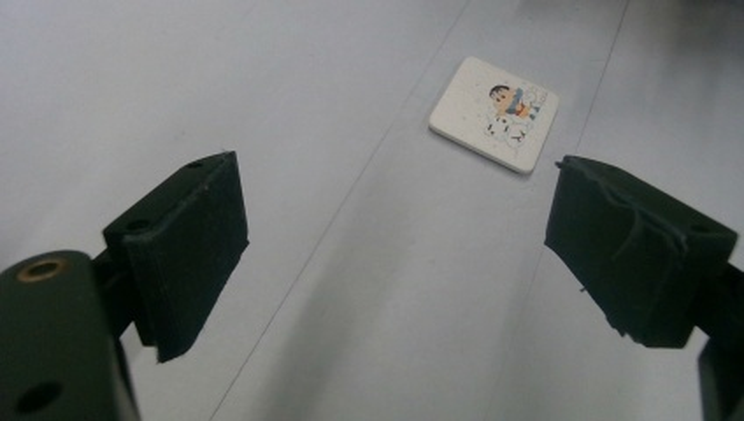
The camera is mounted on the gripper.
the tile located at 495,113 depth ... 20.3 centimeters
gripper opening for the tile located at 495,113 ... 5.8 centimeters
